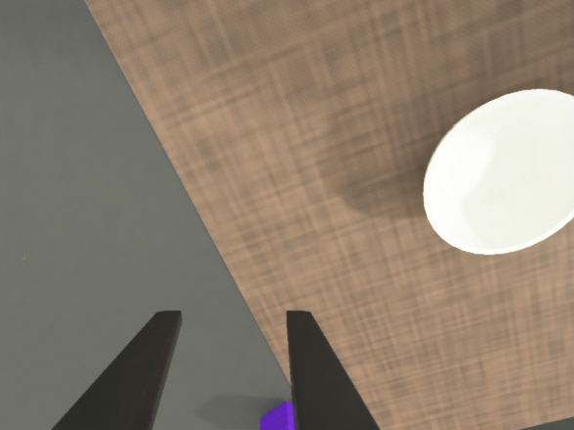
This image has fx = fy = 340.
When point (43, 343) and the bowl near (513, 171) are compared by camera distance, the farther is point (43, 343).
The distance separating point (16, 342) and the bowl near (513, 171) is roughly 33.6 centimetres.
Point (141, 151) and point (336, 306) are 15.6 centimetres apart.
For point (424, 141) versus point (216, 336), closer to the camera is point (424, 141).
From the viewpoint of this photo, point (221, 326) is 23.8 centimetres away.
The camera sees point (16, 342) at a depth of 23.5 centimetres.
